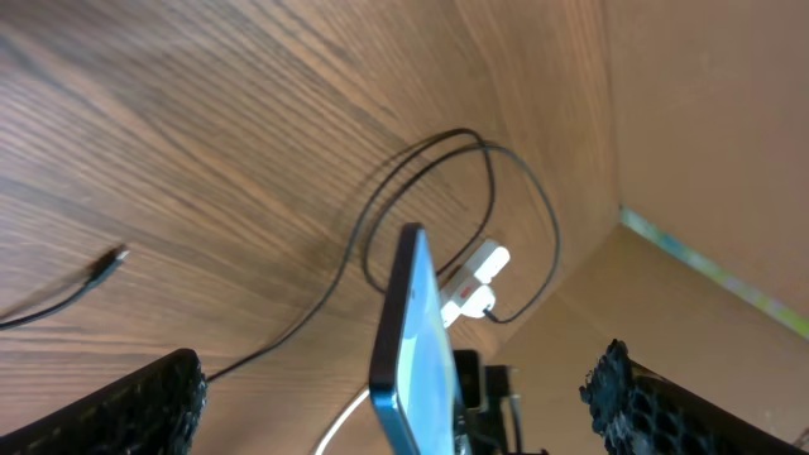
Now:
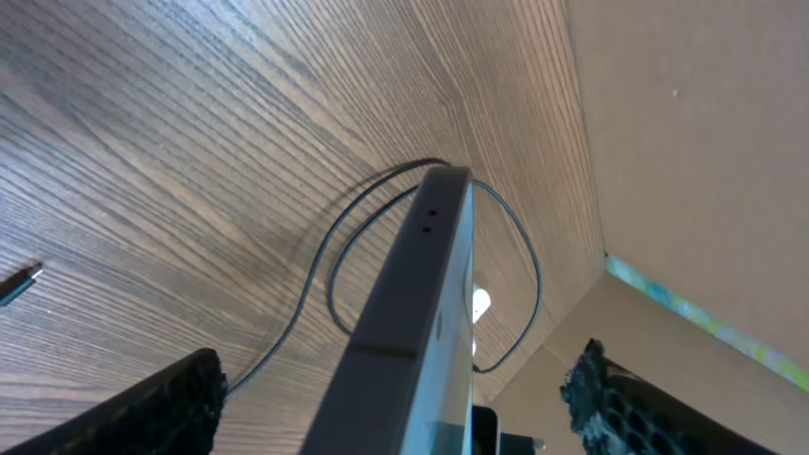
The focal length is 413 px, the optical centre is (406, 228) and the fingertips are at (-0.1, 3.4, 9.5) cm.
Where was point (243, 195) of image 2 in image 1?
[289, 175]
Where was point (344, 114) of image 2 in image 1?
[380, 94]
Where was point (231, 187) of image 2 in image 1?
[279, 169]
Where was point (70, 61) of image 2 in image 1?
[140, 68]
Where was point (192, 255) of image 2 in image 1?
[246, 231]
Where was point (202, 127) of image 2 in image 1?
[254, 117]
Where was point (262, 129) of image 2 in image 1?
[306, 114]
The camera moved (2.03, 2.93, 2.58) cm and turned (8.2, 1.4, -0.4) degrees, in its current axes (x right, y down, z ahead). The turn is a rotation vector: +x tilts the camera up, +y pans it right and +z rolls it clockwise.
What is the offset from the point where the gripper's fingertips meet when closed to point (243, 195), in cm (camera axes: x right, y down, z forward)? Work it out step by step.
Match in image 1: (289, 175)
Lens distortion: small
Without the rotation = (289, 175) rotated by (-8.2, -1.4, 0.4) degrees = (279, 233)
Parallax in y = 233 − 195 = 38 px
Pixels from centre = 233 − 228 = 5 px
Depth = (focal length × move down − pixels from centre × move ahead) / parallax = (413 × 2.93 − 5 × 2.58) / 38 = (1210.09 − 12.9) / 38 = 1197.19 / 38 = 31.5 cm
Right of the camera = (x − centre x) × depth / focal length = (243 − 406) × 31.5 / 413 = -12.4 cm
Down from the camera = (y − centre y) × depth / focal length = (195 − 228) × 31.5 / 413 = -2.5 cm
Offset = (right, down, depth) − fingertips = (-12.4, -2.5, 31.5) − (-0.1, 3.4, 9.5) = (-12.3, -5.9, 22.0) cm
Would the fingertips close on that exact spot? no
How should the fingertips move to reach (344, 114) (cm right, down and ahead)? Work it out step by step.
Match in image 1: (380, 94)
Lens distortion: small
Without the rotation = (380, 94) rotated by (-8.2, -1.4, 0.4) degrees = (372, 156)
Parallax in y = 156 − 114 = 42 px
Pixels from centre = 156 − 228 = -72 px
Depth = (focal length × move down − pixels from centre × move ahead) / parallax = (413 × 2.93 − (-72) × 2.58) / 42 = (1210.09 − (-185.76)) / 42 = 1395.85 / 42 = 33.2 cm
Right of the camera = (x − centre x) × depth / focal length = (344 − 406) × 33.2 / 413 = -5.0 cm
Down from the camera = (y − centre y) × depth / focal length = (114 − 228) × 33.2 / 413 = -9.2 cm
Offset = (right, down, depth) − fingertips = (-5.0, -9.2, 33.2) − (-0.1, 3.4, 9.5) = (-4.9, -12.6, 23.7) cm
Would the fingertips close on that exact spot? no
